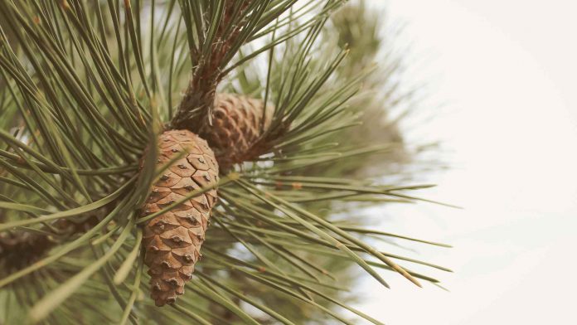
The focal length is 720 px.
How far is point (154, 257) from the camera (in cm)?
29.2
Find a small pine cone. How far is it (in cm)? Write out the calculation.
Pixel: (182, 220)
Opposite edges: (162, 304), (191, 132)
Span in pixels = √((191 - 162)² + (304 - 132)²) = 174 px
Physical span ≈ 7.2 cm
Distance from the camera = focal length · physical span / span in pixels = 720 · 7.2 / 174 = 29.8 cm
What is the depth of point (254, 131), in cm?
37.2
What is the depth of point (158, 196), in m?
0.294
